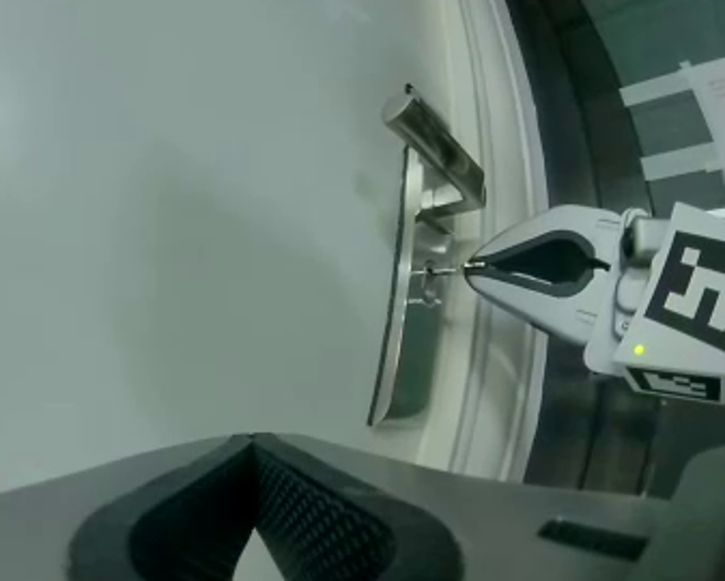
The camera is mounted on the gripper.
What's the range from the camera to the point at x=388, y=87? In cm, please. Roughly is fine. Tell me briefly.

I'd say 30cm.

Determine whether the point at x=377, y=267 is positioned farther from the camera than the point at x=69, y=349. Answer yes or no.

yes

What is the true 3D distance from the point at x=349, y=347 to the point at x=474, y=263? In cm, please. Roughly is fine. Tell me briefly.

That's roughly 12cm.

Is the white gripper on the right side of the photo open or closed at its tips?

Its tips are closed together.

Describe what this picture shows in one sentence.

A white robotic gripper reaches toward the metal lock hardware below a lever handle on a pale door, while another gripper's dark-padded jaws appear at the bottom edge.

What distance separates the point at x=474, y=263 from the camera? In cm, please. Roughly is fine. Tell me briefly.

Roughly 26cm from the viewpoint.

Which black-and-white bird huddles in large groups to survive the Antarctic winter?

The emperor penguin huddles in large groups to keep warm.

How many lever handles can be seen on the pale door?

Just one

